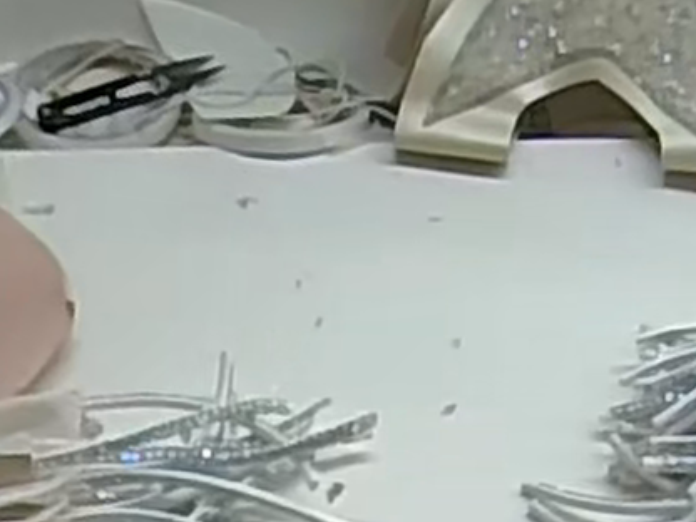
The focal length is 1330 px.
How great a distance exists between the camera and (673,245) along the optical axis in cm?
62.8

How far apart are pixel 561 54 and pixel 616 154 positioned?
59 mm

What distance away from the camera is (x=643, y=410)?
52.0 centimetres

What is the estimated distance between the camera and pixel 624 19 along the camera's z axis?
2.276 ft

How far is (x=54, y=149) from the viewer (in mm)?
702

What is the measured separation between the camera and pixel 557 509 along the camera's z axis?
0.510 metres

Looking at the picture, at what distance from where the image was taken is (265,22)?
0.775 metres

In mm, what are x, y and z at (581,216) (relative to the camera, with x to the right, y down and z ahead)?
(114, -22, 646)

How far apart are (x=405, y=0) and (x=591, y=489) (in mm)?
299

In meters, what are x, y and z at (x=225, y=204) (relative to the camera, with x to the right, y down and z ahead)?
(-0.059, -0.027, 0.661)

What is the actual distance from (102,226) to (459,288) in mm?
170

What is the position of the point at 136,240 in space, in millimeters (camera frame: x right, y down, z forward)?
(-97, -9, 633)

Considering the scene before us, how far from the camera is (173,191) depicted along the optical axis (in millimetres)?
669

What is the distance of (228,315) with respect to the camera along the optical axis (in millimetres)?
597

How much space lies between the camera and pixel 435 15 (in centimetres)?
69.9
